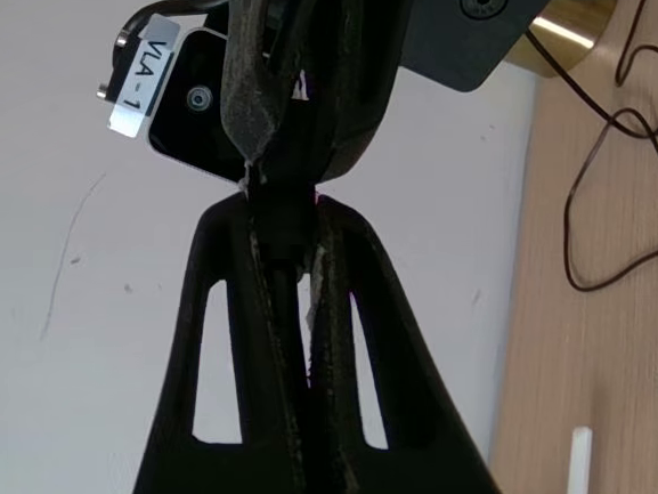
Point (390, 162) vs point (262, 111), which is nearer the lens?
point (262, 111)
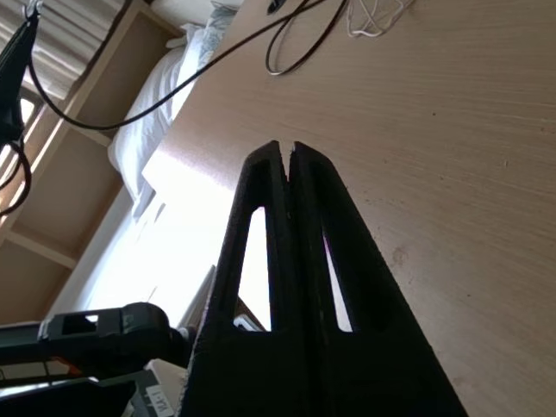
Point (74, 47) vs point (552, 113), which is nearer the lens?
point (552, 113)
